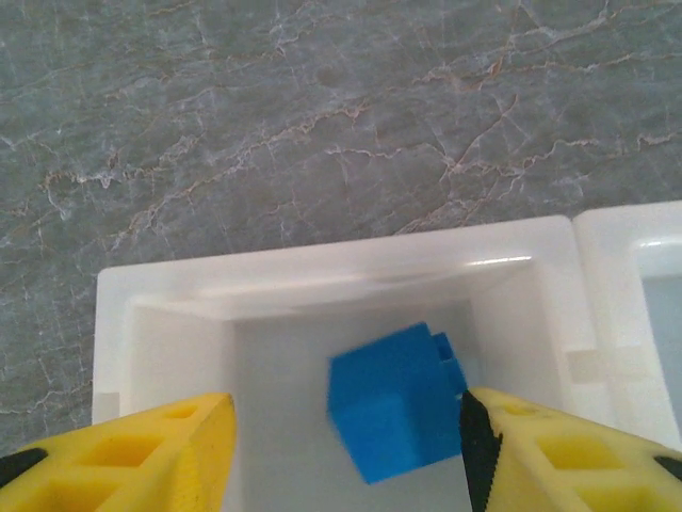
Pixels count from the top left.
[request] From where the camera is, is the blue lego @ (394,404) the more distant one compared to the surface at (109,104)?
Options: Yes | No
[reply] No
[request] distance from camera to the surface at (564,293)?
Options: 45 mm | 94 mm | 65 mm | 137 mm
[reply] 94 mm
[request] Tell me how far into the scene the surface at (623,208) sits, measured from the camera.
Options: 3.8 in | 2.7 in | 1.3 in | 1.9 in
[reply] 3.8 in
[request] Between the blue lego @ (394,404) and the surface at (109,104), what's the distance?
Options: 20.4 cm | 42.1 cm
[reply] 20.4 cm
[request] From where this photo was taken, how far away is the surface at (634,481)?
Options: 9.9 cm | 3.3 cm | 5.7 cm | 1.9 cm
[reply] 5.7 cm
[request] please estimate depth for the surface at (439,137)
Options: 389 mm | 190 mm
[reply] 190 mm
